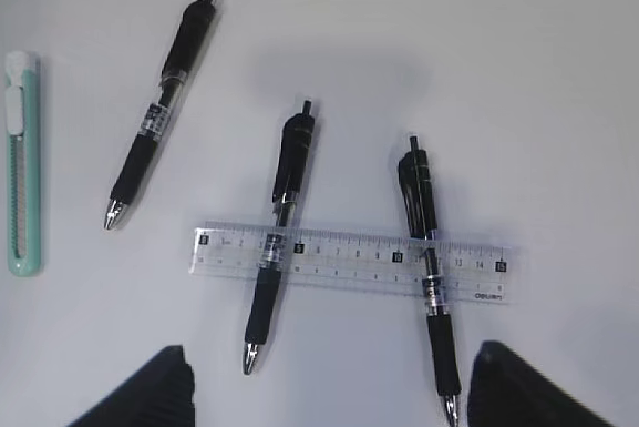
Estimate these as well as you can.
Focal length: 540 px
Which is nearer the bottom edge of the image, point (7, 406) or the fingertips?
Point (7, 406).
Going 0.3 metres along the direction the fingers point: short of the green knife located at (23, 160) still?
No.
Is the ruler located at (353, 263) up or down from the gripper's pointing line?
Down.
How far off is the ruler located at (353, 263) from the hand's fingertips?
15 centimetres.
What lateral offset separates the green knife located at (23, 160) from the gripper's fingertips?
16 centimetres left.
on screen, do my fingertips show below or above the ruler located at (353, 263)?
Below.
